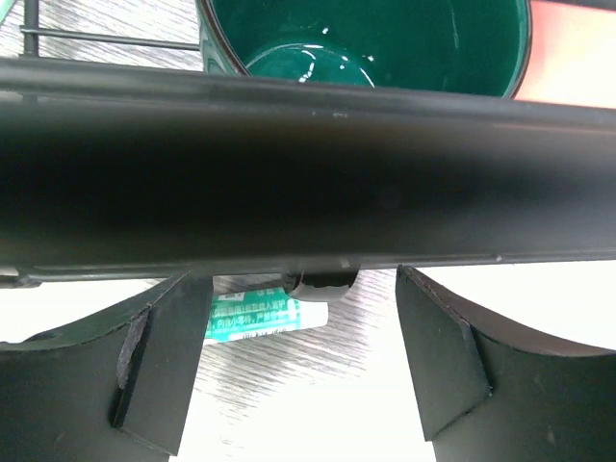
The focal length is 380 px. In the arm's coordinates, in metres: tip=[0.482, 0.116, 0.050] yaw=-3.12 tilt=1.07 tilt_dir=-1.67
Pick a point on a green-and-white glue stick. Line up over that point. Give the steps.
Green-and-white glue stick: pixel (256, 314)
Spot straight below the gripper: (302, 276)
Error right in the image ≈ -0.016 m
Error up in the image ≈ -0.016 m
Image right, in the arm's axes = (cos(yaw), sin(yaw)) = (cos(-3.12), sin(-3.12)) = (-1.000, -0.022)
Image up, in the arm's axes = (-sin(yaw), cos(yaw)) = (0.022, -1.000)
Move = error right · image right + error up · image up = -0.016 · (-1.000, -0.022) + (-0.016) · (0.022, -1.000) = (0.016, 0.016) m
Goal = tip + move = (0.482, 0.116) + (0.016, 0.016) = (0.498, 0.132) m
Length of the move = √(0.016² + 0.016²) = 0.023 m
Lined up to begin with (within 0.02 m)? 0.023 ≥ 0.02, so no
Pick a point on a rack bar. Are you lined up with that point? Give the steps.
Rack bar: pixel (308, 183)
Spot straight below the gripper: (302, 276)
Error right in the image ≈ -0.015 m
Error up in the image ≈ 0.012 m
Image right, in the arm's axes = (cos(yaw), sin(yaw)) = (cos(-3.12), sin(-3.12)) = (-1.000, -0.022)
Image up, in the arm's axes = (-sin(yaw), cos(yaw)) = (0.022, -1.000)
Move = error right · image right + error up · image up = -0.015 · (-1.000, -0.022) + 0.012 · (0.022, -1.000) = (0.015, -0.012) m
Goal = tip + move = (0.482, 0.116) + (0.015, -0.012) = (0.497, 0.104) m
Length of the move = √(0.015² + (-0.012)²) = 0.019 m
Lined up (within 0.02 m)? 0.019 < 0.02, so yes
